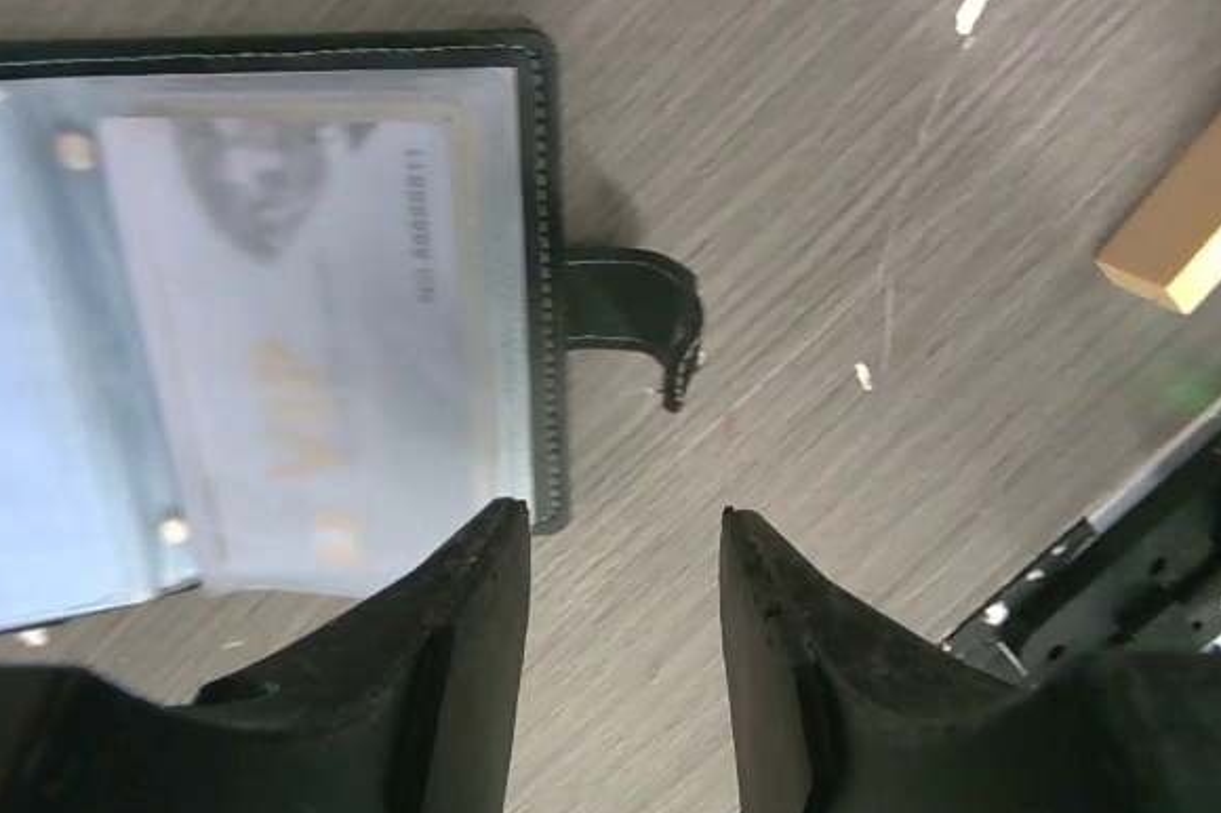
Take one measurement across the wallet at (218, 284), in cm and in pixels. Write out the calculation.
Real size ≈ 9.9 cm
Opposite edges: (213, 40), (225, 587)
Size in pixels = √((225 − 213)² + (587 − 40)²) = 547 px
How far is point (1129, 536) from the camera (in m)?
0.27
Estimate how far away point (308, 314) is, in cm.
15.5
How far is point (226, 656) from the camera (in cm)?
19.5
